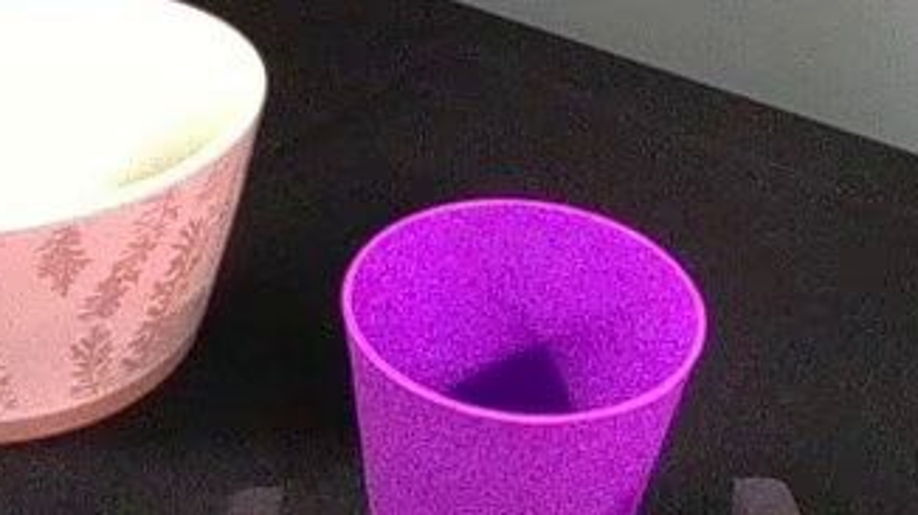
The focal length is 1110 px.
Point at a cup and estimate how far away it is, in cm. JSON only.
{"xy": [525, 336], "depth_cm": 23.4}
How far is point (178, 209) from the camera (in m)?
0.246
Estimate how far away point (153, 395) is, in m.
0.293
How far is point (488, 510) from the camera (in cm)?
18.4
